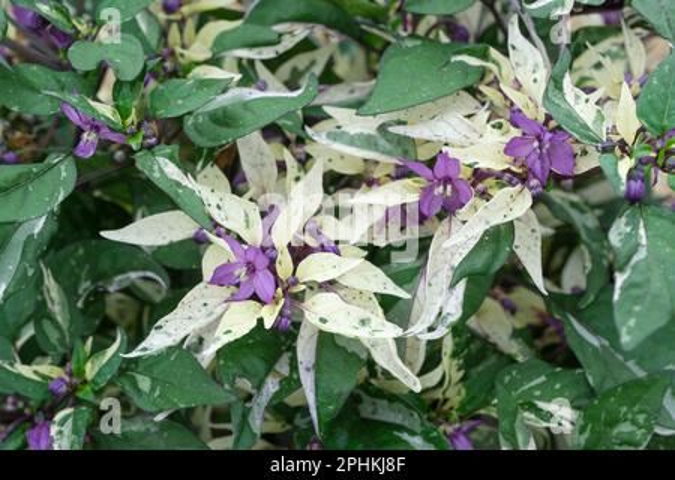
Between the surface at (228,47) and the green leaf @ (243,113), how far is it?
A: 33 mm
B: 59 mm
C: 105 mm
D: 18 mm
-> B
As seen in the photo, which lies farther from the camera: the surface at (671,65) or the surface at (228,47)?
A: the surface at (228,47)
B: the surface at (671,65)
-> A
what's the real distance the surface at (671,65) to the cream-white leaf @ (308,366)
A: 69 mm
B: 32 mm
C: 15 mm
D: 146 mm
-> D
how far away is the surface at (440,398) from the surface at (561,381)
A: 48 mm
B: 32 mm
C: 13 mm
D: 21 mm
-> A
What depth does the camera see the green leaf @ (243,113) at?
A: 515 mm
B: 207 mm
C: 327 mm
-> A
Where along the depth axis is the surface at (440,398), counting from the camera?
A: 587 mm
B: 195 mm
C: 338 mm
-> A
